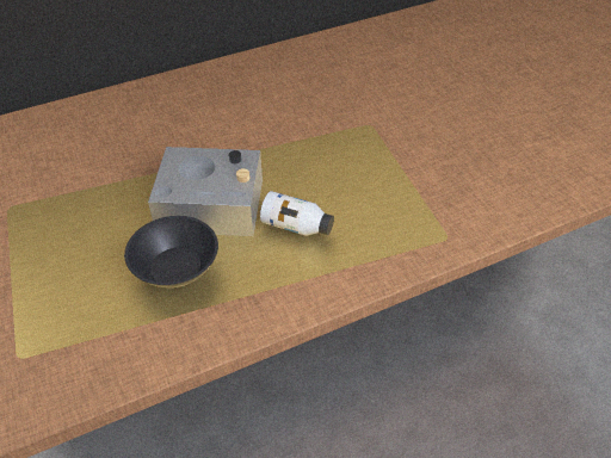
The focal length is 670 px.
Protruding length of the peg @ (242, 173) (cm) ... 1.0
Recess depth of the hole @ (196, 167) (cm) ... 2.3
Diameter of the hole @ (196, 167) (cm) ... 5.5
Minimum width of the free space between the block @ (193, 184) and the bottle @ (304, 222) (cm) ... 1.0
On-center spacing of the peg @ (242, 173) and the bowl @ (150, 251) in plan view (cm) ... 15.3
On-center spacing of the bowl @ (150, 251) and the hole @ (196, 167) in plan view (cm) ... 14.7
